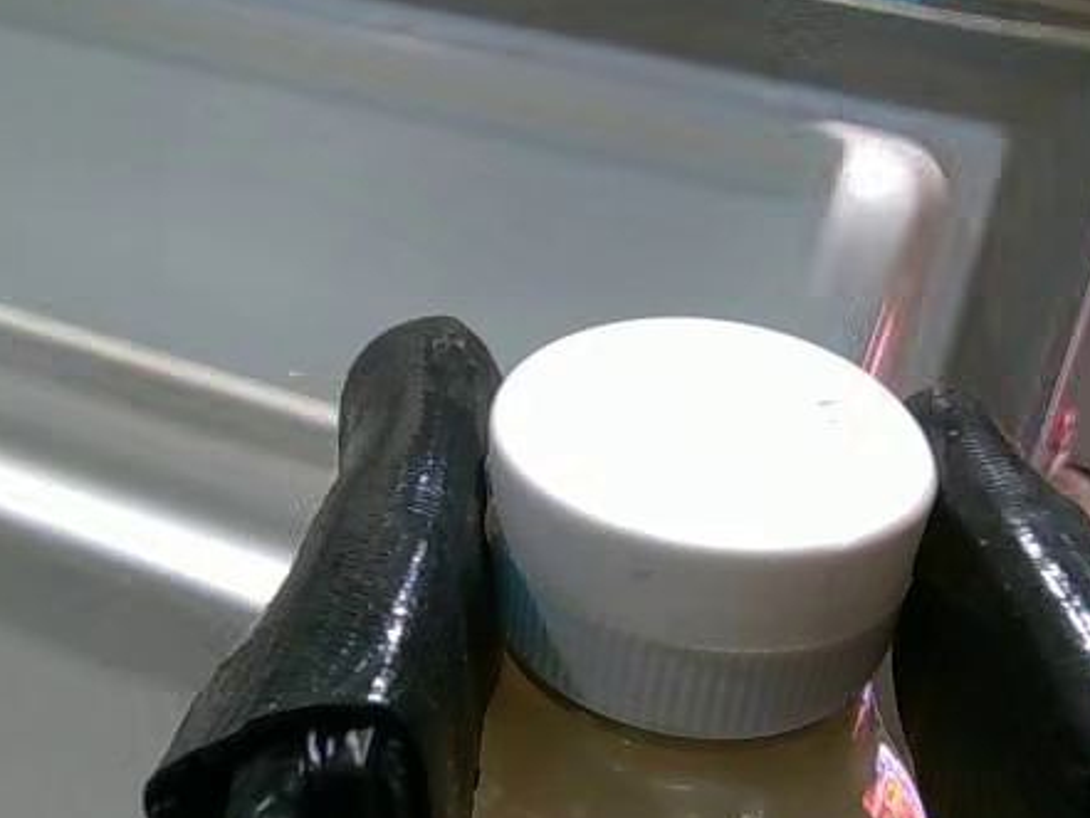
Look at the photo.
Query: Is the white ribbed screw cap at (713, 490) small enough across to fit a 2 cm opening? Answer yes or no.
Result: No
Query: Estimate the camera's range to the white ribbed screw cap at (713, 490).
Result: 7.1 cm
